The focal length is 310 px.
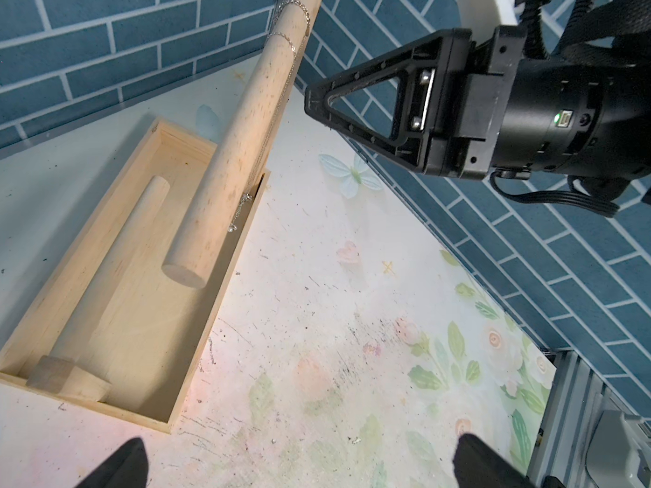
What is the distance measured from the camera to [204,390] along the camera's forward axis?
31.3 centimetres

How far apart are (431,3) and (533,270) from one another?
40.5cm

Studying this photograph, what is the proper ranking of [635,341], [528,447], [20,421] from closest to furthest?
[20,421], [528,447], [635,341]

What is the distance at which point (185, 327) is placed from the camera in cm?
32.4

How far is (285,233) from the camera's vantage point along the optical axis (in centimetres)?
43.0

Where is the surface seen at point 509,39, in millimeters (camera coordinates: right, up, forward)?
(77, 81, 145)

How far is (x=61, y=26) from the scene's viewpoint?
304 millimetres

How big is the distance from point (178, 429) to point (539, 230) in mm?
544

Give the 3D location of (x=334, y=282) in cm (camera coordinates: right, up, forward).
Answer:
(1.0, -5.2, 43.2)

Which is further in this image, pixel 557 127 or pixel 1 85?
pixel 1 85

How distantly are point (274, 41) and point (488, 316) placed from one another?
19.93 inches

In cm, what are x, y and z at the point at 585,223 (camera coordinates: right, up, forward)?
(35.2, 2.4, 46.0)

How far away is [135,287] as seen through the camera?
31.9cm

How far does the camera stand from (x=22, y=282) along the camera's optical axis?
0.28 m

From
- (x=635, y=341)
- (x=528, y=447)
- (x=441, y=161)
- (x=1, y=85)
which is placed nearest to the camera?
(x=441, y=161)

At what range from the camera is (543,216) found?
48.8 centimetres

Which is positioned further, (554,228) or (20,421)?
(554,228)

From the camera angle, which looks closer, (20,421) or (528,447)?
(20,421)

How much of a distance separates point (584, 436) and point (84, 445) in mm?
678

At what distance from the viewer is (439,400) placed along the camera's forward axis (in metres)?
0.43

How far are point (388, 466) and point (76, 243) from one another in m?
0.41

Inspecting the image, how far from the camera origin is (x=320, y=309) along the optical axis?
15.99 inches

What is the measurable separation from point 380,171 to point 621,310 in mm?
409
